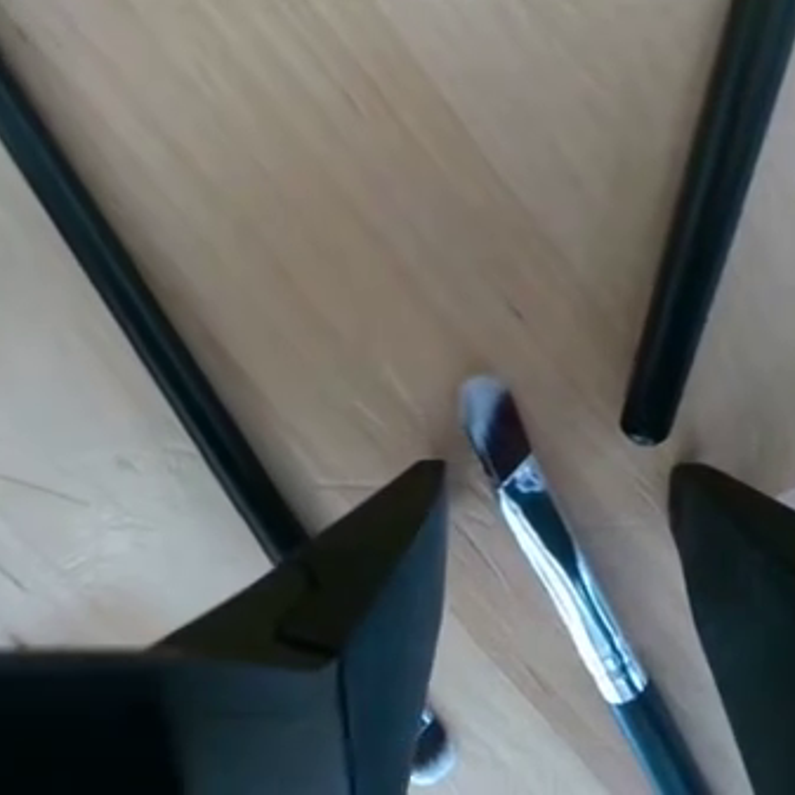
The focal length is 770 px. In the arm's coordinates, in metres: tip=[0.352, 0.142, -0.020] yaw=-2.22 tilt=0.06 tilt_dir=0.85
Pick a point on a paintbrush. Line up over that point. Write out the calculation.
Paintbrush: pixel (491, 418)
Spot straight below the gripper: (574, 496)
Error right in the picture ≈ -0.011 m
Error up in the picture ≈ 0.015 m
Picture right, in the arm's axes = (cos(yaw), sin(yaw)) = (cos(-2.22), sin(-2.22)) = (-0.605, -0.797)
Picture up, in the arm's axes = (-sin(yaw), cos(yaw)) = (0.797, -0.605)
Move = error right · picture right + error up · picture up = -0.011 · (-0.605, -0.797) + 0.015 · (0.797, -0.605) = (0.019, 0.000) m
Target = tip + move = (0.352, 0.142) + (0.019, 0.000) = (0.371, 0.142) m
Distance to move = √(0.019² + 0.000²) = 0.019 m
Lined up to begin with (within 0.02 m)? 0.019 < 0.02, so yes
